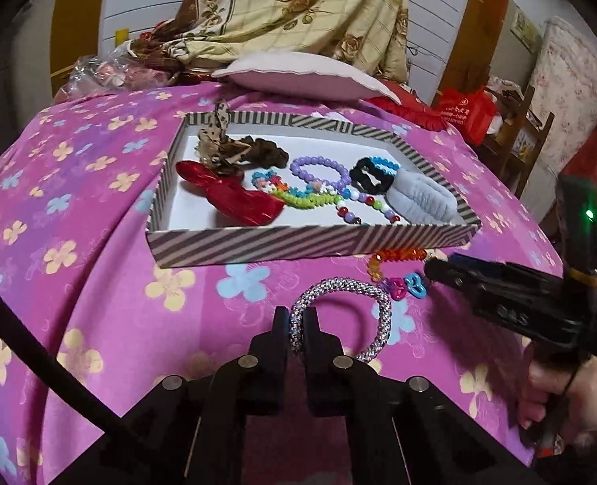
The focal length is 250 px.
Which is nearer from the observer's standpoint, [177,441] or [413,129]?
[177,441]

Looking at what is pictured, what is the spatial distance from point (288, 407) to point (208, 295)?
0.087 meters

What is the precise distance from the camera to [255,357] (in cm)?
7.9

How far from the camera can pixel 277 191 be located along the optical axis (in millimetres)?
224

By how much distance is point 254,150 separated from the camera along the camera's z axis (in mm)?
240

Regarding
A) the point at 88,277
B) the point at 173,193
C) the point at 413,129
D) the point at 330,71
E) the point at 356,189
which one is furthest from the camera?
the point at 413,129

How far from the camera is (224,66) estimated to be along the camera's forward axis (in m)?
0.641

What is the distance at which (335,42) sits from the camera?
0.731m

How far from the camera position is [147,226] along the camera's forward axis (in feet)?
0.431

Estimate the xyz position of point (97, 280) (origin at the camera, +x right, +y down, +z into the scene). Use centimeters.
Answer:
(-13.5, 2.4, 12.2)

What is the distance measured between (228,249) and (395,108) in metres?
0.712

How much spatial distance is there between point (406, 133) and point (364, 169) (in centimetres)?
30.3

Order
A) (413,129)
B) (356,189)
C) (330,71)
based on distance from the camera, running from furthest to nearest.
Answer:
(413,129) > (330,71) > (356,189)

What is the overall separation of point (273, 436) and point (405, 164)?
1.261 ft

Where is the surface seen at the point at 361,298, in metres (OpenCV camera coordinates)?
(0.047, 0.041, 0.174)

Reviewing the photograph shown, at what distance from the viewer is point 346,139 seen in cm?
35.9

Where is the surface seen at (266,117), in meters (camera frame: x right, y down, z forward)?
(-0.045, -0.174, 0.306)

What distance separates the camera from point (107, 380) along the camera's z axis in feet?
0.306

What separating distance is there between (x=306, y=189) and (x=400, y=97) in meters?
0.642

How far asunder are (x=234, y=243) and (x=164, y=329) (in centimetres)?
7.2

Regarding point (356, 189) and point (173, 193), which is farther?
point (356, 189)

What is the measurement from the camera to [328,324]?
155 millimetres

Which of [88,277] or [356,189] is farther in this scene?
[356,189]
